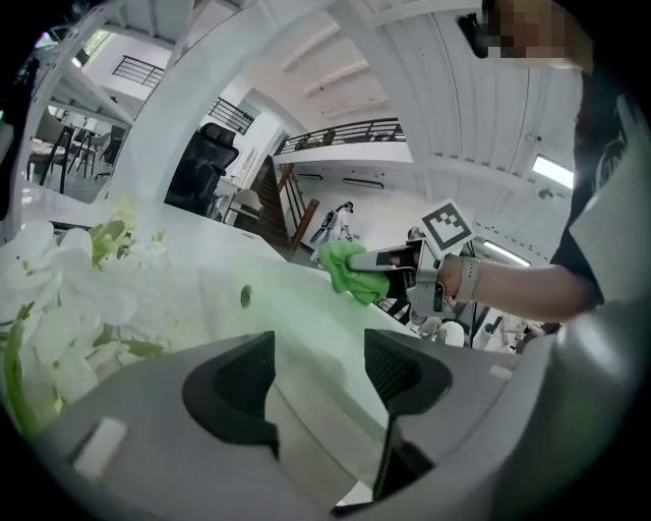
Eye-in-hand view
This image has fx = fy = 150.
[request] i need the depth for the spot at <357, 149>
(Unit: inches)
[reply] Estimated at 111.9 inches.
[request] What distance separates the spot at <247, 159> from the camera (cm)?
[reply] Estimated at 242.1 centimeters.
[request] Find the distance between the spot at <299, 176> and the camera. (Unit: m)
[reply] Roughly 5.200 meters from the viewpoint.
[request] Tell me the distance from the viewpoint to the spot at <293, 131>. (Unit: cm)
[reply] Estimated at 521.1 centimeters.
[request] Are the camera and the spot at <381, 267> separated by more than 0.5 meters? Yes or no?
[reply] No.
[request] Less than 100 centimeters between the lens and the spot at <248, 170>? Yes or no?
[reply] No.
